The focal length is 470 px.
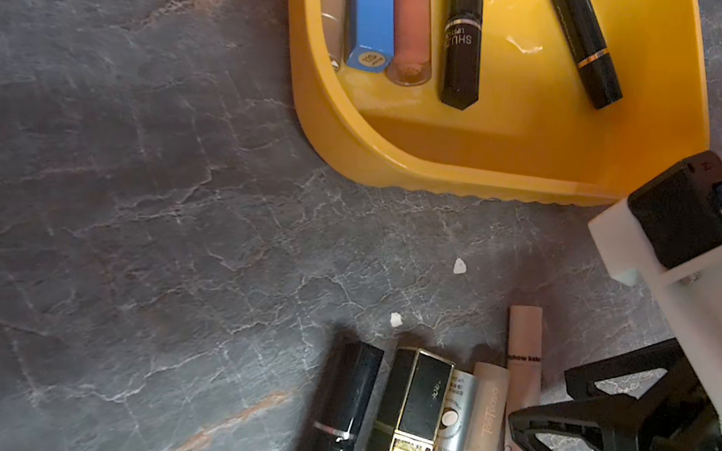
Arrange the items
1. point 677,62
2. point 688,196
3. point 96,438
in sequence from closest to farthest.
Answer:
point 688,196 → point 96,438 → point 677,62

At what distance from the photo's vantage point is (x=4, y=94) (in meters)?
0.19

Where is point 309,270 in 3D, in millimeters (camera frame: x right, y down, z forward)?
(-23, 21, 225)

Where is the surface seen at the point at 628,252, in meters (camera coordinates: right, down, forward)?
(0.105, 0.010, 0.172)

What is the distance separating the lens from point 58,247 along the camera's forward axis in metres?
0.19

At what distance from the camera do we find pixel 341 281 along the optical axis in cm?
23.0

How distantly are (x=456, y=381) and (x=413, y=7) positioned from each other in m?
0.17

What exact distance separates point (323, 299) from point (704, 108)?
0.25 meters

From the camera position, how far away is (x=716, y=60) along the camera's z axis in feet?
1.31

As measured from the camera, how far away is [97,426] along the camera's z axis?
0.605 ft

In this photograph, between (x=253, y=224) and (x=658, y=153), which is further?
(x=658, y=153)

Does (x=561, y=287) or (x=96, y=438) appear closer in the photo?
(x=96, y=438)

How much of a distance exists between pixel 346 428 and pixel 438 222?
4.42 inches

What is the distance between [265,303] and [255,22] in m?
0.12

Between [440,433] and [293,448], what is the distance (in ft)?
0.22

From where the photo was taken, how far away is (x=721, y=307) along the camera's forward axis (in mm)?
160

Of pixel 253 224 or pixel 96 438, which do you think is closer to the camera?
pixel 96 438

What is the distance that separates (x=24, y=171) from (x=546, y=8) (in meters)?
0.30

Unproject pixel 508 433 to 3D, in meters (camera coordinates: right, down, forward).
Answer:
(0.080, 0.105, 0.235)

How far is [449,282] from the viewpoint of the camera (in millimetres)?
254

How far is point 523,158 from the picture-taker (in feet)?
0.93

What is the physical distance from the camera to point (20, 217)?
18.8 centimetres

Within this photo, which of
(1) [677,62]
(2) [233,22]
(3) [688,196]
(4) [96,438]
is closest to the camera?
(3) [688,196]
